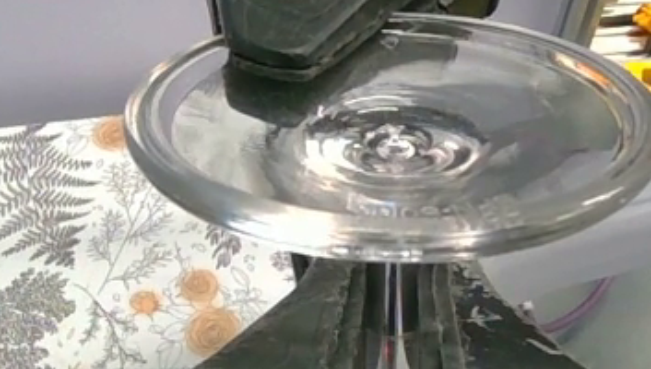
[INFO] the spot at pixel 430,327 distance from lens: 9.5 cm
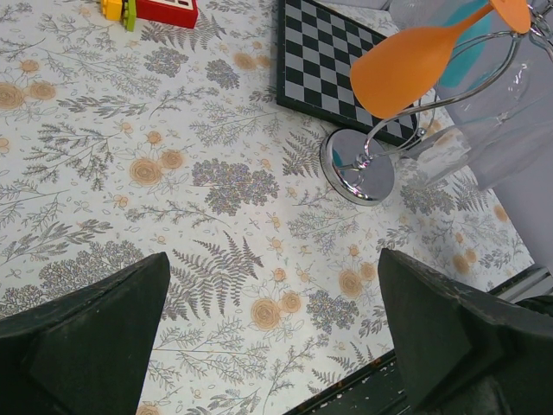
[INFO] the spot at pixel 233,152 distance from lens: 55.3 cm
